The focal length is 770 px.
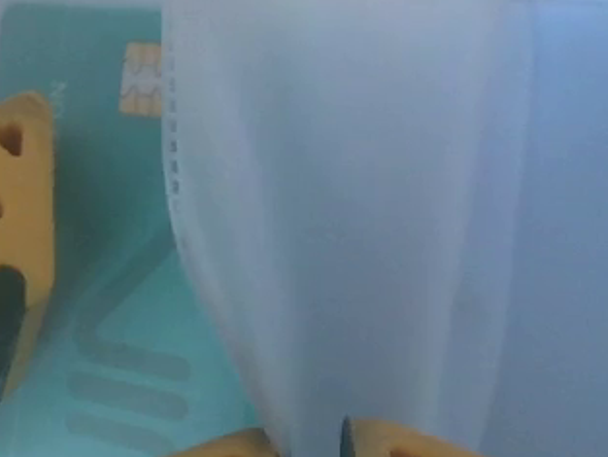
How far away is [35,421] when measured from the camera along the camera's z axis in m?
0.13

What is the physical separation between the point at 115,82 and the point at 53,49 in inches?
0.55

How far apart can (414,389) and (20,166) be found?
0.196ft

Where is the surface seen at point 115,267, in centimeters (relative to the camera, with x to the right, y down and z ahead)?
(-2.9, 0.6, 12.0)

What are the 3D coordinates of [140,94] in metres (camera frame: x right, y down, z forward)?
(-0.025, -0.020, 0.115)

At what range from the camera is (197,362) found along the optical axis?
11.7 centimetres

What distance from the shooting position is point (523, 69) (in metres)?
0.10

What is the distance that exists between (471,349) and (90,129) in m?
0.07

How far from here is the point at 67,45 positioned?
121 millimetres

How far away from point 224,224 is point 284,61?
25mm

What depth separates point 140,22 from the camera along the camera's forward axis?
0.377ft

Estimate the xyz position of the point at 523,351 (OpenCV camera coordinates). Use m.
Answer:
(0.029, 0.016, 0.103)

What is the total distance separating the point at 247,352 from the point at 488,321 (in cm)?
3.3

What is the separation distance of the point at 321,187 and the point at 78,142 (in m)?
0.04

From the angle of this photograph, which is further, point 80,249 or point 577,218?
point 80,249

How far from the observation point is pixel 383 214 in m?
0.10

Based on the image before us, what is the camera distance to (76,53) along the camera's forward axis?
120mm

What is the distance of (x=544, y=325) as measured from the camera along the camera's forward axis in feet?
0.33

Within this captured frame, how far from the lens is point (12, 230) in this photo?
0.292ft
